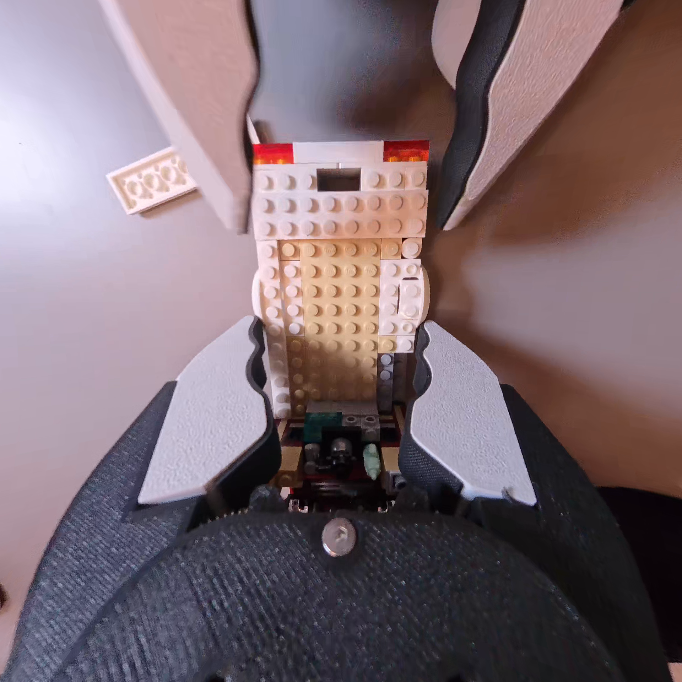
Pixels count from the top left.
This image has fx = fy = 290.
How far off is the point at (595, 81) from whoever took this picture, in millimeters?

About 111 mm.

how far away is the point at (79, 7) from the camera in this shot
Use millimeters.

104 mm, roughly.

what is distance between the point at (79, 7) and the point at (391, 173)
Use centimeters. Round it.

Looks like 13 cm.

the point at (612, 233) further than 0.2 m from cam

no

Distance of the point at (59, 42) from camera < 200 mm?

yes

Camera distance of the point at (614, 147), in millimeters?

Roughly 119 mm from the viewpoint.

